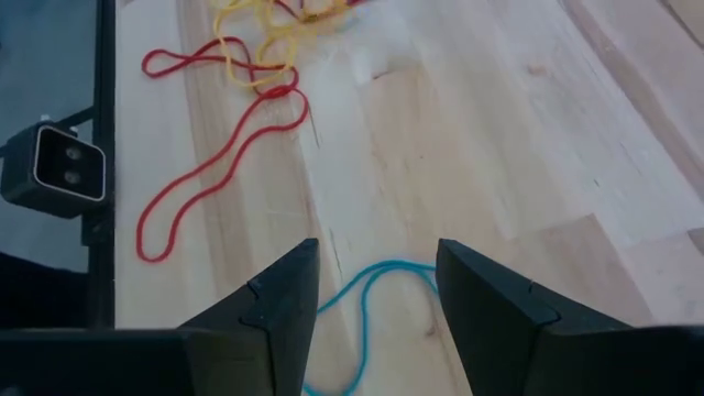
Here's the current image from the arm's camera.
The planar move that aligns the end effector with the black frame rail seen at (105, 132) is 200 millimetres to the left and 6 millimetres up.
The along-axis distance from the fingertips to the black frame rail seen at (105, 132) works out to 178 millimetres.
